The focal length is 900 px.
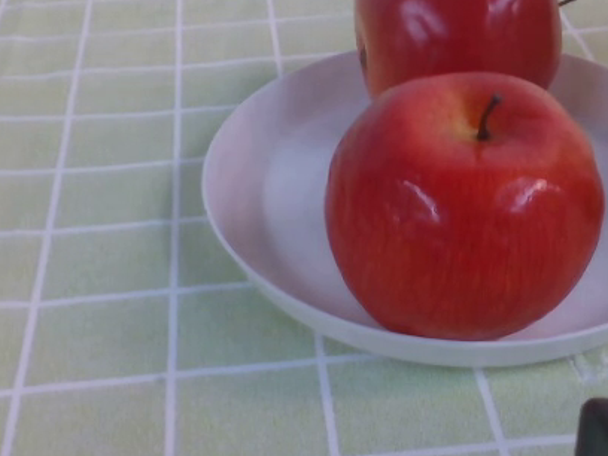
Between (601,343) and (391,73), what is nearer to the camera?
(601,343)

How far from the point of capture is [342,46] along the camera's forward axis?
45.3 centimetres

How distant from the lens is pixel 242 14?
0.486 m

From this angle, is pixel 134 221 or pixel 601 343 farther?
pixel 134 221

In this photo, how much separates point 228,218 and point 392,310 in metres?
0.088

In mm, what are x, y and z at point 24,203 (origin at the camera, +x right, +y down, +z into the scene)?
(-111, -10, 363)

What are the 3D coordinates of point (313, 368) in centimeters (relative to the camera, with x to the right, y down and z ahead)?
(0.3, 4.5, 28.6)

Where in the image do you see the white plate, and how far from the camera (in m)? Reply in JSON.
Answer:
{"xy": [280, 191], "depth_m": 0.357}

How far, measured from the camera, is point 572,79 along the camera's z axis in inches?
15.16

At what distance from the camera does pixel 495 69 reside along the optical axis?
1.041 feet

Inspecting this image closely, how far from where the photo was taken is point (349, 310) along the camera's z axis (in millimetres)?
301

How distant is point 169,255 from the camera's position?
33.3cm

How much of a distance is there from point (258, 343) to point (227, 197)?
0.067 m

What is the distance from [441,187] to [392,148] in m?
0.019

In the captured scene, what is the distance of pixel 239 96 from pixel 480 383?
19.9cm

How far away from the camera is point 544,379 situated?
0.913ft

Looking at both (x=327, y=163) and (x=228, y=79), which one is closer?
(x=327, y=163)

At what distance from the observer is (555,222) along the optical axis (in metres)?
0.243
